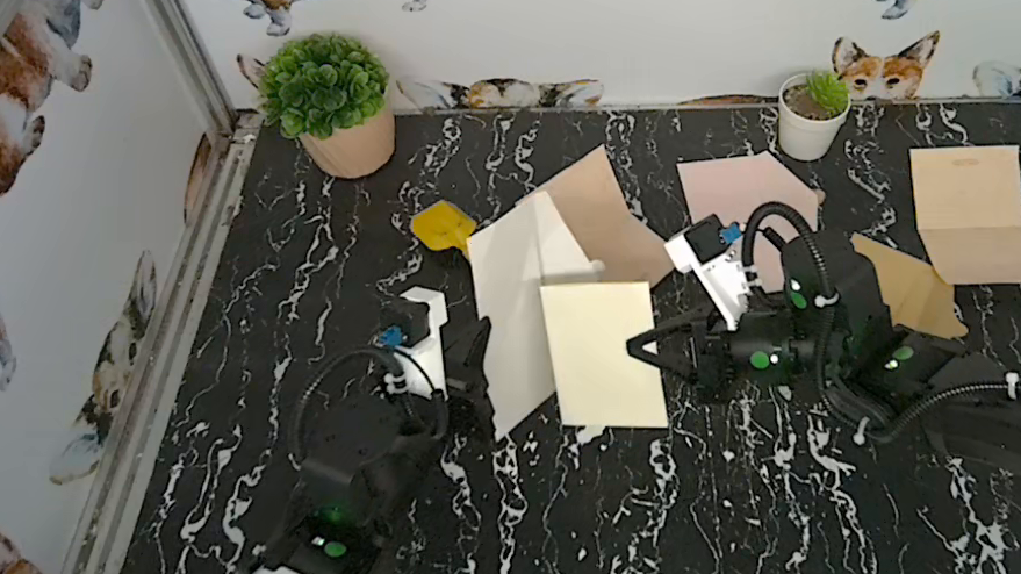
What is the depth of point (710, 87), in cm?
126.9
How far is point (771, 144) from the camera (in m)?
1.203
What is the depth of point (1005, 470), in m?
0.731
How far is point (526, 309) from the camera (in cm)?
85.6
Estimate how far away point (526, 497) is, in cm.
88.7
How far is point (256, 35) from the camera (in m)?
1.160
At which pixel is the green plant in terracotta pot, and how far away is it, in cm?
(326, 93), 103.6 cm
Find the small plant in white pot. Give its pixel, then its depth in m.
(813, 105), 1.131 m
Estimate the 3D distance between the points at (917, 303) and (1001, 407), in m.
0.477
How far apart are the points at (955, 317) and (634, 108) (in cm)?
51.6
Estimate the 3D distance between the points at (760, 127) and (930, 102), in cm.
26.3
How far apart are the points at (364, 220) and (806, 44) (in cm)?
65.0
